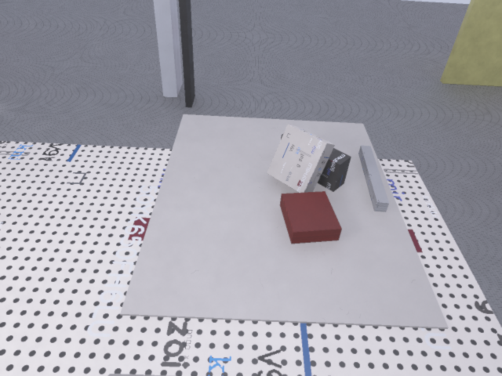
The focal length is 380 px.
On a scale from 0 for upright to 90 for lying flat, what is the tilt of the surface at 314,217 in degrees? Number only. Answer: 90
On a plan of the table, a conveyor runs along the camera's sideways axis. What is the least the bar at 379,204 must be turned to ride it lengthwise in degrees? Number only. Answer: 86
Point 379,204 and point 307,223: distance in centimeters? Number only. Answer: 12
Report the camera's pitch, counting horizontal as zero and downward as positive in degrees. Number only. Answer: 39
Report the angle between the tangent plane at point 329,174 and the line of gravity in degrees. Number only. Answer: 0
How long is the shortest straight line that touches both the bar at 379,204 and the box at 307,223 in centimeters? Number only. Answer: 7
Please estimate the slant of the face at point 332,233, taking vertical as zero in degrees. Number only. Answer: 2
